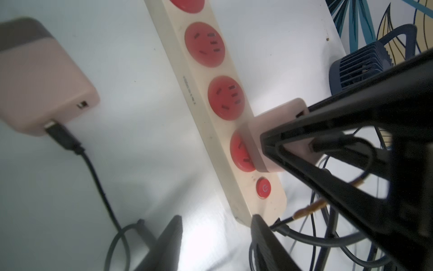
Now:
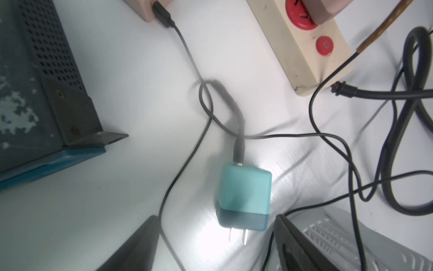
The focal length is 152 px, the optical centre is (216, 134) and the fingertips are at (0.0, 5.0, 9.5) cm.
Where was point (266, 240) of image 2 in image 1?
out of view
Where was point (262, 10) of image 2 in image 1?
[208, 138]
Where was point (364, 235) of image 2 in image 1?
out of view
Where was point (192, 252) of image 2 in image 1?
out of view
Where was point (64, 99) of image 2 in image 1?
out of view
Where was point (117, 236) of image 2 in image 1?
out of view
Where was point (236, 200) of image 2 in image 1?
out of view
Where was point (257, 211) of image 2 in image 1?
out of view
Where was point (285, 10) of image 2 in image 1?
[229, 151]
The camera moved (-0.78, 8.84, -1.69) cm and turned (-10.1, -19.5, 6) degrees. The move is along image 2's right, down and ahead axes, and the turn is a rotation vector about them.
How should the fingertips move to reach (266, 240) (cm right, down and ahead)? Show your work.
Same point in image 1: out of view, so can't triangulate
Depth by eye ≈ 15.0 cm
Right of the camera ≈ 5.0 cm
Down from the camera ≈ 9.8 cm
Offset = (right, down, depth) - fingertips = (5.0, 9.8, 15.0) - (0.0, 5.0, 9.5) = (5.0, 4.8, 5.5) cm
Would closing now pinch that exact spot? no
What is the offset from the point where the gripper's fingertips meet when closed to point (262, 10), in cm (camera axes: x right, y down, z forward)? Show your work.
Same point in image 1: (208, 138)
Lens distortion: small, but non-square pixels can throw off triangulation
Depth by eye ≈ 14.5 cm
Right of the camera ≈ 4.5 cm
Down from the camera ≈ -11.1 cm
Offset = (right, down, depth) - fingertips = (4.5, -11.1, 14.5) - (0.0, 5.0, 9.5) = (4.5, -16.1, 5.0) cm
Would closing now pinch that exact spot? no
